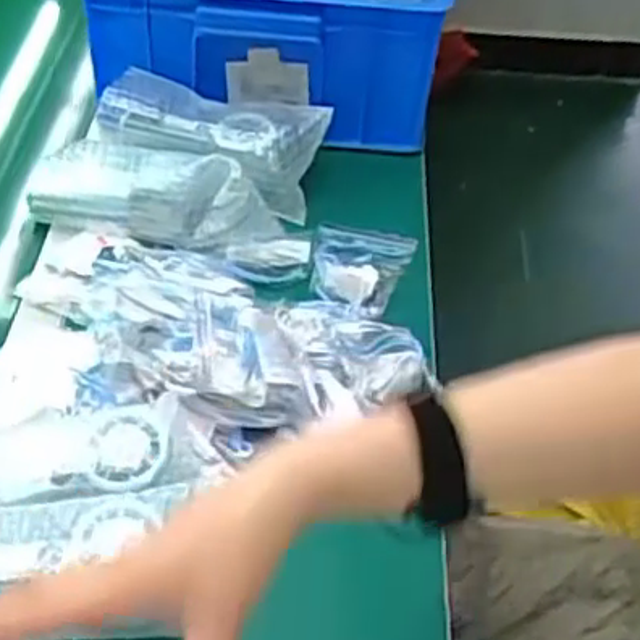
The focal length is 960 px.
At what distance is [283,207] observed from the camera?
0.870m

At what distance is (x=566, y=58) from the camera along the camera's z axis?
2260 millimetres

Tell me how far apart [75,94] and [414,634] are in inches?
25.72

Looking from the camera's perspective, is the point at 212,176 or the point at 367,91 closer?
the point at 212,176

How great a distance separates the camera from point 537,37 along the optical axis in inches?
87.40

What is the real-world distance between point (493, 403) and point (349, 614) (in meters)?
0.166

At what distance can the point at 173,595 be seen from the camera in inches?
15.26

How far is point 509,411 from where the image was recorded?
0.442 m

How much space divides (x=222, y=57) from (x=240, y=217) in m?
0.192

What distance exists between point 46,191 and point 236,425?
30.3 centimetres

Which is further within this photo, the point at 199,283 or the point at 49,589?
the point at 199,283

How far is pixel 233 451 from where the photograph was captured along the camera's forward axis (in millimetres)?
686

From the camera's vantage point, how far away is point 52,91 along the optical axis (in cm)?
95.9

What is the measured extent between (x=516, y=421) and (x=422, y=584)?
0.136 meters

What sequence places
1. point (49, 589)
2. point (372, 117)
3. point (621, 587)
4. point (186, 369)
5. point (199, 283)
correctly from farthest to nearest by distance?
point (621, 587)
point (372, 117)
point (199, 283)
point (186, 369)
point (49, 589)

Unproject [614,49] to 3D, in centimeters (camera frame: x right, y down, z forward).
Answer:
(69.2, -63.7, 228.2)

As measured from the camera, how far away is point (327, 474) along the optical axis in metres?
0.411

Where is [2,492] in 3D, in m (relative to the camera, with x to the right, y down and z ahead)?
(-0.190, 0.103, 0.570)

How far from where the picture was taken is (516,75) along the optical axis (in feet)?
7.181

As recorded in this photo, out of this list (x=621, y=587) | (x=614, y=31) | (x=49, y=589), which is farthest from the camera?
(x=614, y=31)

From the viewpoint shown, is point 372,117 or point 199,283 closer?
point 199,283

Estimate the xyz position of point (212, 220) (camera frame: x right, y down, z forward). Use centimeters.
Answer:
(-9.0, -8.4, 80.3)

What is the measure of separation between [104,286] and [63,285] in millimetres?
36
